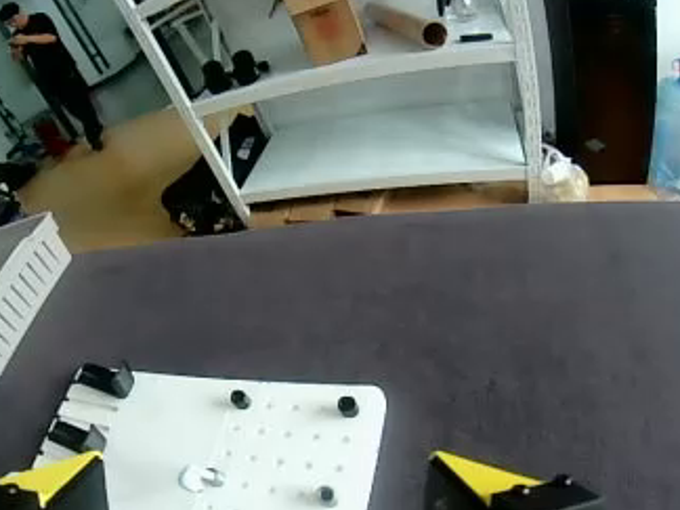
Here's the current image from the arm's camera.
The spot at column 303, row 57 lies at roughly 1453 millimeters from the camera.
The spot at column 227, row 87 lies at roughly 1448 millimeters from the camera.
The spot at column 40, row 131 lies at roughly 3669 millimeters from the camera.
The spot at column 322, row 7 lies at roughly 1159 millimeters from the camera.
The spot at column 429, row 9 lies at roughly 1474 millimeters from the camera.
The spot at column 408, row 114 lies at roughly 1804 millimeters from the camera.
